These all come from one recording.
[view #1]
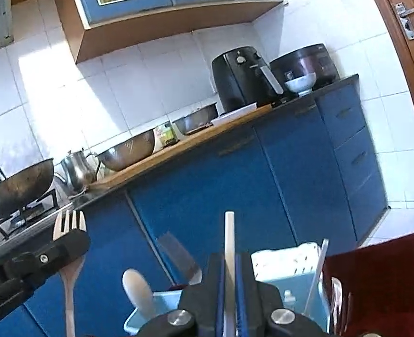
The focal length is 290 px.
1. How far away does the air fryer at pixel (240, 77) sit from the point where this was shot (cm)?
119.0 cm
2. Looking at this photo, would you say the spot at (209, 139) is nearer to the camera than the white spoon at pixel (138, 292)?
no
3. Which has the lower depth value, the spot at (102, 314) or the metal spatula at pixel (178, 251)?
the metal spatula at pixel (178, 251)
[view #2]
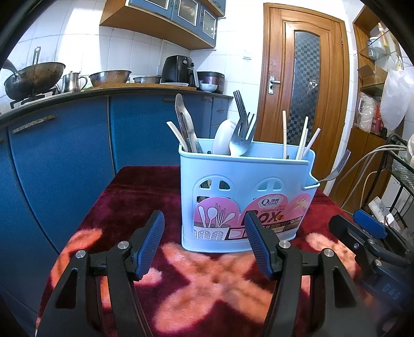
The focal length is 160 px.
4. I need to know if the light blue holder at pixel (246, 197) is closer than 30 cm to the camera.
yes
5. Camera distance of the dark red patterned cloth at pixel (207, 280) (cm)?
15.7 cm
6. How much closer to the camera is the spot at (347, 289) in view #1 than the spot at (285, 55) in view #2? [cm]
67.4 cm
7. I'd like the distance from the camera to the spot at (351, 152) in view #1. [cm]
126.4 cm
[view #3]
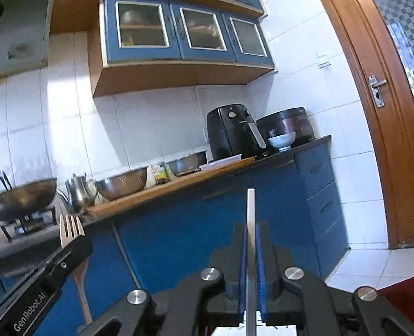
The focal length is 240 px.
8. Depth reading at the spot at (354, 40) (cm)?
100.1 cm
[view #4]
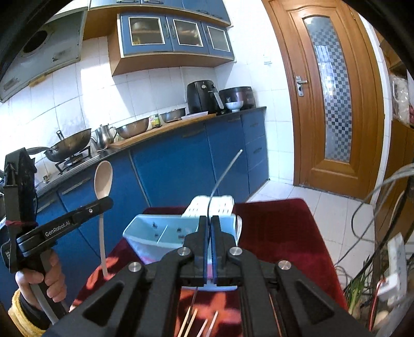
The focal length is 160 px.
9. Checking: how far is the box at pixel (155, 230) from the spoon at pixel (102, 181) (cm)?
14.9 cm
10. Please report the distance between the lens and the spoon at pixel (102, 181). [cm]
19.3 cm
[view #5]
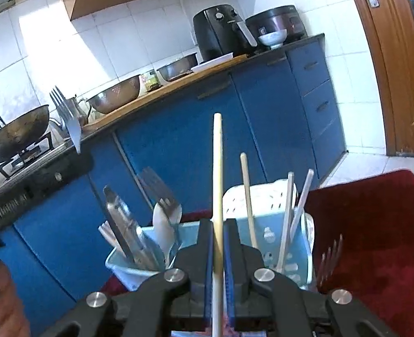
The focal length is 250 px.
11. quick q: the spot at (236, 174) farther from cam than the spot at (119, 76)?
no
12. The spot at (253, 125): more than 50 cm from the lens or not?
yes
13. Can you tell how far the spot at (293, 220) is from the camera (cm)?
19.5 cm
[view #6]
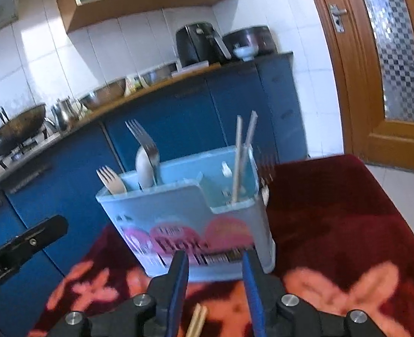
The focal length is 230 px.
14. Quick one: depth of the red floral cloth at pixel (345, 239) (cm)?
25.2 cm
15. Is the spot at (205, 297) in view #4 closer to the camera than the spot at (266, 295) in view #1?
no
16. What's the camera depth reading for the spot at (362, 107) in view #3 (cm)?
108.5 cm
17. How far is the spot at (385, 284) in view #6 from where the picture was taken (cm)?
16.9 cm
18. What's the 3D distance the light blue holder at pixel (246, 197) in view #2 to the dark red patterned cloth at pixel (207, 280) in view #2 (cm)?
10.9 cm
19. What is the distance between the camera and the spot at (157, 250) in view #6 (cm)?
26.9 cm
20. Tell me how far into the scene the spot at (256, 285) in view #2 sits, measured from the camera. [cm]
14.9 cm
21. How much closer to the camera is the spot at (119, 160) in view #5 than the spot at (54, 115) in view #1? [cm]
41.1 cm
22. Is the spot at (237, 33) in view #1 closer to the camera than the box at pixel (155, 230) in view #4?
no
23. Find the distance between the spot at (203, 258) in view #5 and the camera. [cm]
9.0 cm
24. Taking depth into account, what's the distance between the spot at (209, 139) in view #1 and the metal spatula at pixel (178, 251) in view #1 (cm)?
59.1 cm
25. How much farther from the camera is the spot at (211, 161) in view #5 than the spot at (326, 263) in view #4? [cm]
63.5 cm
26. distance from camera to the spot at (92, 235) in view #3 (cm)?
55.4 cm
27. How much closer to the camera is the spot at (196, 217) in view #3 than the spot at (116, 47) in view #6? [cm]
39.5 cm
